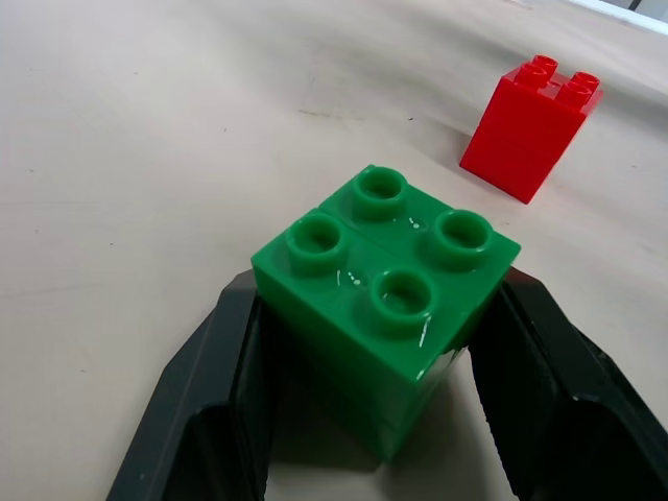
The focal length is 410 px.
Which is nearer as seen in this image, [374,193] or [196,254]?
[374,193]

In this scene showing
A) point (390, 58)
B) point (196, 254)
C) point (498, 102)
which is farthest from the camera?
point (390, 58)

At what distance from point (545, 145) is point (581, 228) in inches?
1.47

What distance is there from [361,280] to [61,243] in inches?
3.45

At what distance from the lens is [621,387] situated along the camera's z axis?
60 millimetres

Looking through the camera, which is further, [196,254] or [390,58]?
[390,58]

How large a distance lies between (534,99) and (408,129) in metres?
0.06

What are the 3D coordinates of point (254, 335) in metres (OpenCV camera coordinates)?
(-0.014, 0.014, 0.069)

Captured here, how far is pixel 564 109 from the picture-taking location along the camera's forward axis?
0.14m

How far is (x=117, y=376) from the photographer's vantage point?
8.7 centimetres

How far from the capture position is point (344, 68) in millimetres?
214

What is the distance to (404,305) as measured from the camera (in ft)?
0.22

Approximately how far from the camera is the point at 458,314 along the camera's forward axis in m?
0.07

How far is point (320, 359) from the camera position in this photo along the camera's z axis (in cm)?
7.5

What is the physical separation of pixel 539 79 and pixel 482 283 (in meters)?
0.11

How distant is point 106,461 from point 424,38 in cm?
28.8

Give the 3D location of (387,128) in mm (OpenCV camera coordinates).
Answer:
(23, -54, 180)

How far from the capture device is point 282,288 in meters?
0.07

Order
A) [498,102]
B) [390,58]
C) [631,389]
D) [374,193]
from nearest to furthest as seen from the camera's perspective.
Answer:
[631,389] < [374,193] < [498,102] < [390,58]

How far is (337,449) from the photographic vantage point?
8.2cm

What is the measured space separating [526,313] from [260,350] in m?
0.05

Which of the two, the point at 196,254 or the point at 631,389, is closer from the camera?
the point at 631,389

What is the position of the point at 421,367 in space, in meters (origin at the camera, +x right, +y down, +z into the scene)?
(0.013, 0.017, 0.060)
